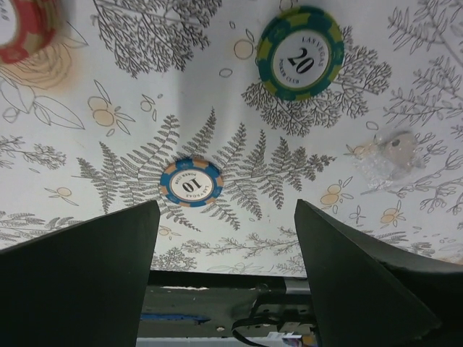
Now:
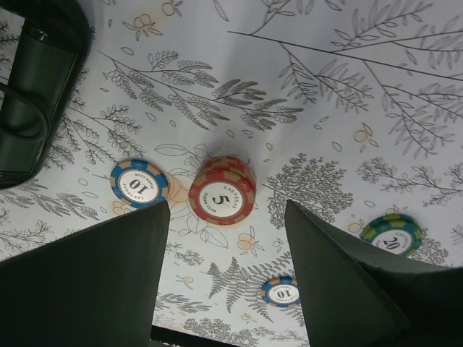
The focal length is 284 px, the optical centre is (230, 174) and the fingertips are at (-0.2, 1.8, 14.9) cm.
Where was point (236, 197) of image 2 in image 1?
out of view
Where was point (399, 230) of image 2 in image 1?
[305, 31]
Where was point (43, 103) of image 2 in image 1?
out of view
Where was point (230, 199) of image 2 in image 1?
out of view
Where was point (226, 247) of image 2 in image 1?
[82, 128]
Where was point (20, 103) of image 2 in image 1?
out of view
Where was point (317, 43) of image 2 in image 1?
out of view
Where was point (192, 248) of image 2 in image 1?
[39, 139]
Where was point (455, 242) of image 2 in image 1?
[397, 45]
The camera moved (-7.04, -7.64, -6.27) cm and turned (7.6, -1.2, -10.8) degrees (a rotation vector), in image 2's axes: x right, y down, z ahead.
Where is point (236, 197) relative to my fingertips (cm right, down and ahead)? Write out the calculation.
In image 1: out of view, so can't triangulate
Depth by eye ≈ 16.9 cm
Right of the camera = (x - centre x) · depth / focal length = (236 - 230) · 16.9 / 284 = 0.4 cm
Down from the camera = (y - centre y) · depth / focal length = (197 - 174) · 16.9 / 284 = 1.4 cm
Offset = (right, down, depth) - fingertips = (0.4, 1.4, 16.9) - (-0.2, 1.8, 14.9) = (0.6, -0.4, 2.0) cm
Between the fingers? no
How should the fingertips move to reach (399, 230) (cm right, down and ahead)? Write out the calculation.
In image 1: (305, 31)
Lens distortion: small
With the camera's turn undone = (305, 31) rotated by (-7.6, 1.2, 10.8) degrees = (328, 91)
Parallax in y = 91 - 230 = -139 px
Pixels from centre = 91 - 174 = -83 px
Depth = (focal length · move down - pixels from centre · move ahead) / parallax = (284 · (-7.64) - (-83) · (-6.27)) / (-139) = (-2169.76 - 520.41) / (-139) = -2690.17 / (-139) = 19.4 cm
Right of the camera ≈ 11.7 cm
Down from the camera ≈ 3.8 cm
Offset = (right, down, depth) - fingertips = (11.7, 3.8, 19.4) - (-0.2, 1.8, 14.9) = (11.9, 2.0, 4.5) cm
Between the fingers? no
